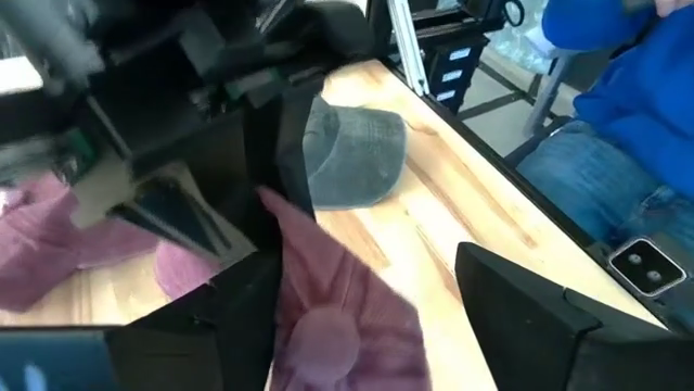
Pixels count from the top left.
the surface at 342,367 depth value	9.1 cm
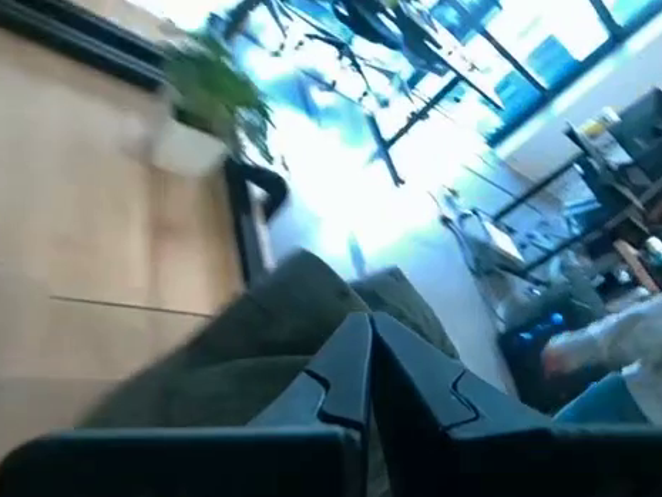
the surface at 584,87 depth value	394.9 cm
